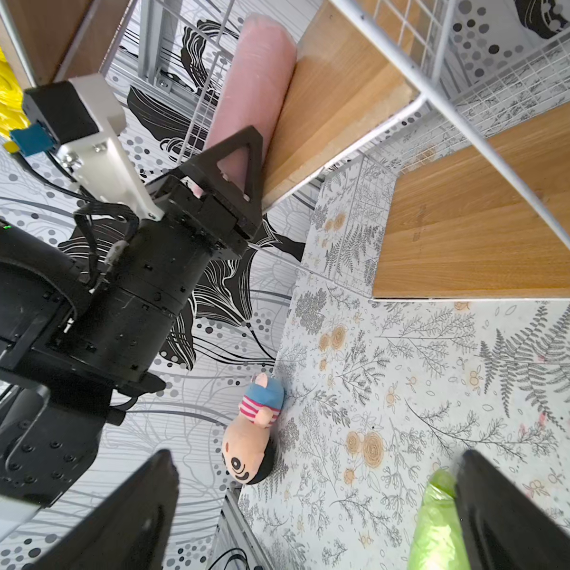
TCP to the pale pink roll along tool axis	252 mm
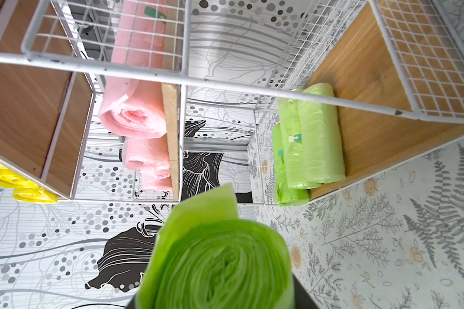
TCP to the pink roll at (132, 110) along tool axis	108 mm
